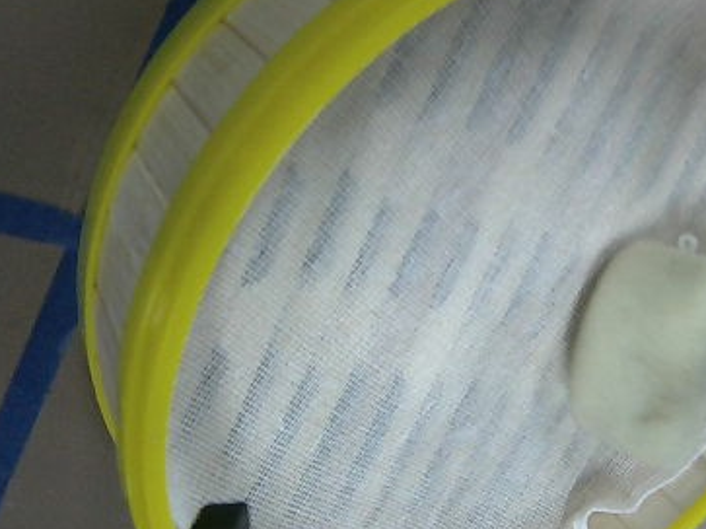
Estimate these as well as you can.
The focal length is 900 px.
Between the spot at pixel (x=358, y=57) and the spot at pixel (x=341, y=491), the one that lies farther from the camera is the spot at pixel (x=341, y=491).
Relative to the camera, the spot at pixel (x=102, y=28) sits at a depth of 207mm.
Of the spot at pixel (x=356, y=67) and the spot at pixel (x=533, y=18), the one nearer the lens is the spot at pixel (x=356, y=67).
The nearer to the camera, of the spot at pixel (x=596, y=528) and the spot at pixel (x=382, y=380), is the spot at pixel (x=382, y=380).
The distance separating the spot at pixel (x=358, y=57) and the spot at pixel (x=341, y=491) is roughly 146mm.
